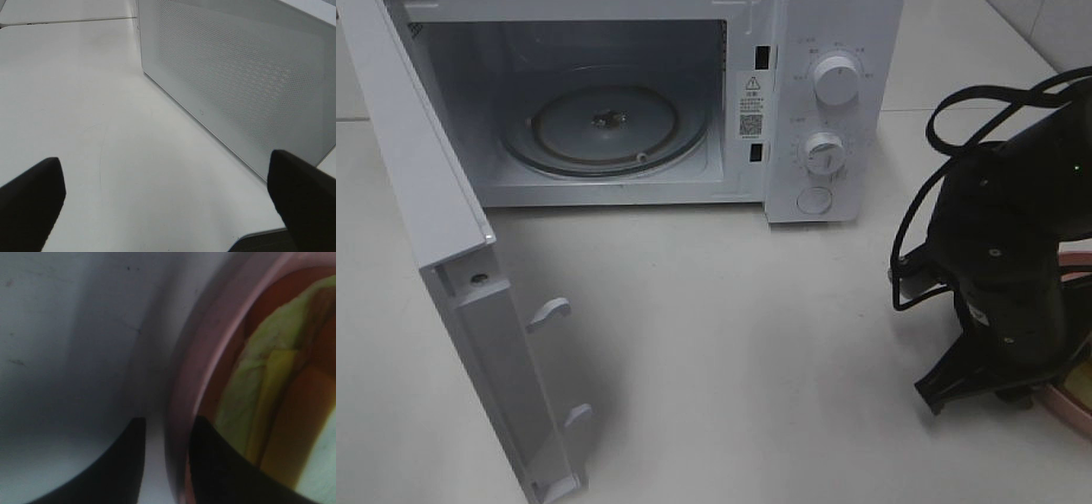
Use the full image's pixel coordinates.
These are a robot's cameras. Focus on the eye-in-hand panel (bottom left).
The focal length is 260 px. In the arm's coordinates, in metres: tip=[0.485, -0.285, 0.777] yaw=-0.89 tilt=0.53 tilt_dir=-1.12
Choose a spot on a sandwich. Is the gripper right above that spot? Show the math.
Sandwich: at (252, 393)
Where the gripper would land: (154, 420)
Error right in the image ≈ 0.030 m
Error up in the image ≈ 0.023 m
Image right, in the arm's axes = (cos(yaw), sin(yaw)) = (cos(-0.89), sin(-0.89)) = (0.629, -0.777)
Image up, in the arm's axes = (-sin(yaw), cos(yaw)) = (0.777, 0.629)
Move = error right × image right + error up × image up = 0.030 × (0.629, -0.777) + 0.023 × (0.777, 0.629) = (0.037, -0.009) m
Goal = tip + move = (0.485, -0.285) + (0.037, -0.009) = (0.522, -0.294) m
Length of the move = √(0.037² + (-0.009)²) = 0.038 m
Lined up (within 0.02 m)? 0.038 ≥ 0.02, so no
